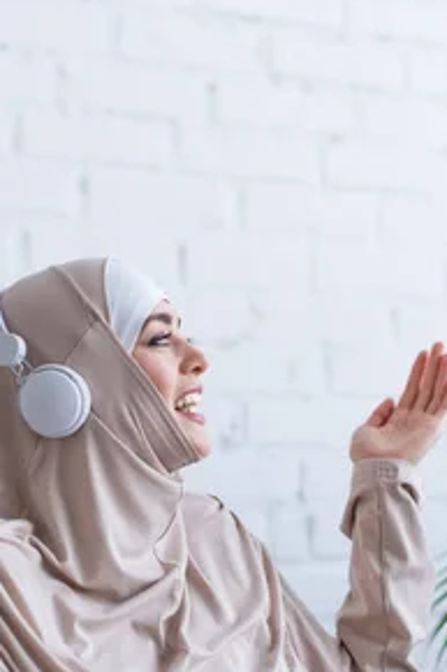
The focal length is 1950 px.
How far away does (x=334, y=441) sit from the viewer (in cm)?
283

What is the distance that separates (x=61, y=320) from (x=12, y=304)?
0.06 m

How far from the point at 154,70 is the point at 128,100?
0.06 m

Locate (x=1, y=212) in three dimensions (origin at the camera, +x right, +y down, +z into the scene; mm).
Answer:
(-300, -167, 2634)

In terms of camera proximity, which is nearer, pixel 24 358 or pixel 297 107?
pixel 24 358

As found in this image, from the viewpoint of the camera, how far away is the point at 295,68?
2846 millimetres

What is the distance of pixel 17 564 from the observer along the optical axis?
196 centimetres

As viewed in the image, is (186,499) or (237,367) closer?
(186,499)

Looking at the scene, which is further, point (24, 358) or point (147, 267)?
point (147, 267)

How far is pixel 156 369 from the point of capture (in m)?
2.10

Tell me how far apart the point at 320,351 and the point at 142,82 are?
0.47 metres

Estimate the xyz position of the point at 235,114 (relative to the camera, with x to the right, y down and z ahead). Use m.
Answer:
(0.02, -0.32, 2.80)

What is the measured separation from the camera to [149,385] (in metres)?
2.06

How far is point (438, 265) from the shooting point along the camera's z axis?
294 cm

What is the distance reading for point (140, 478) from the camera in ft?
6.78

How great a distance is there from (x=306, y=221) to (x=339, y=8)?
32 cm

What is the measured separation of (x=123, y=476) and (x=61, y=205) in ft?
2.31

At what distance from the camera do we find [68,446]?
206 centimetres

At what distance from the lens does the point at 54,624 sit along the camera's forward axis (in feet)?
6.42

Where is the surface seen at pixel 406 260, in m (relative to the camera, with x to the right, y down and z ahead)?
(0.27, -0.11, 2.92)

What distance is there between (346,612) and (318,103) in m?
0.87
